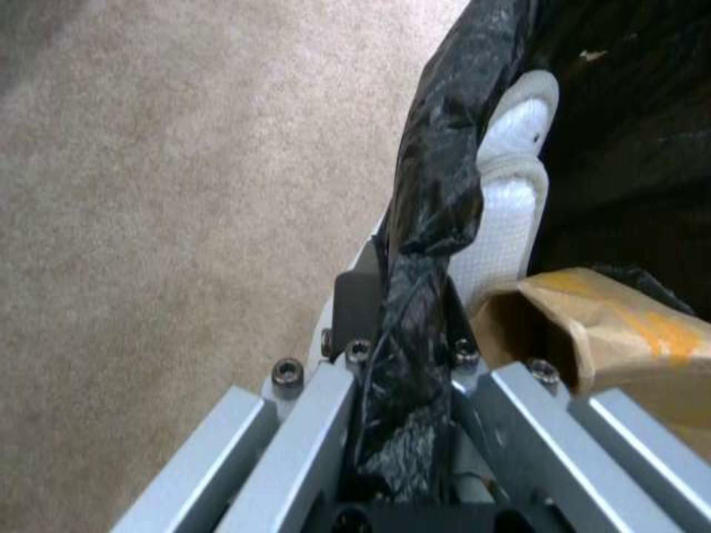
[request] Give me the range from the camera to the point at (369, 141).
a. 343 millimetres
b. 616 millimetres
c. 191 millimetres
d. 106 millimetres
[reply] b
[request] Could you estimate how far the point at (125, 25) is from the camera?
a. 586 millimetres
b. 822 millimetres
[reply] a
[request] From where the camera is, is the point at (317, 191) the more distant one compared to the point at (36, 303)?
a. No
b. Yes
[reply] b
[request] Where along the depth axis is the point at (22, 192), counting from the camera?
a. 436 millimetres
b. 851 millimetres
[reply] a
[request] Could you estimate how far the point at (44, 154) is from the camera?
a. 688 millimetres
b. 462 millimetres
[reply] b
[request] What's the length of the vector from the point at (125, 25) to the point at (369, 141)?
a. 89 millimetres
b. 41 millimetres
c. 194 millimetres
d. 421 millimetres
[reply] d
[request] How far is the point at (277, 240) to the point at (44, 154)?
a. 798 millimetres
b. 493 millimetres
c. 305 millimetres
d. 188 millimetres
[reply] c
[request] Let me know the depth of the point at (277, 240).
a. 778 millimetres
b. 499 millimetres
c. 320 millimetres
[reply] b
